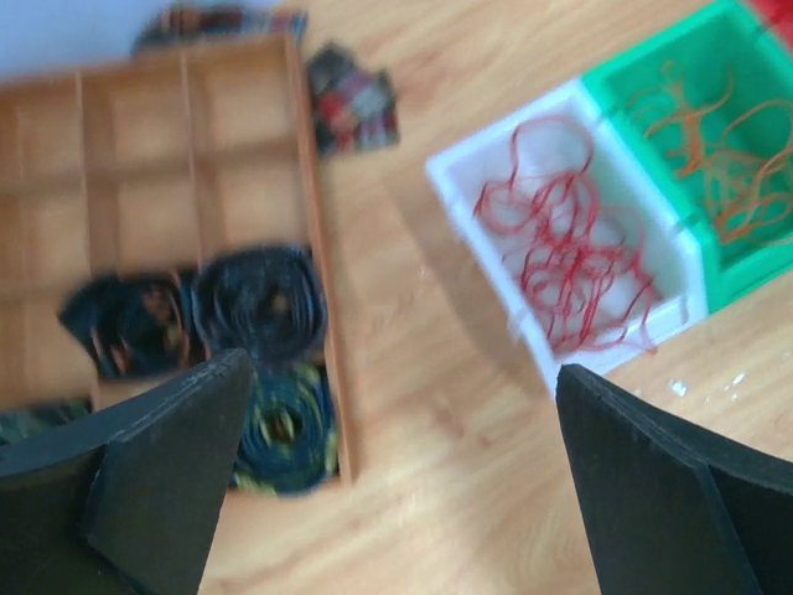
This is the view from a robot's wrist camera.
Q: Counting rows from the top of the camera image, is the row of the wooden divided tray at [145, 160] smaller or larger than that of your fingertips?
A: The row number is smaller for the wooden divided tray at [145, 160].
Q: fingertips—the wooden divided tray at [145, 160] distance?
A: I estimate 35.3 cm.
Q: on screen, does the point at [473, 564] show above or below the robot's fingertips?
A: In the picture, the point at [473, 564] is below the robot's fingertips.
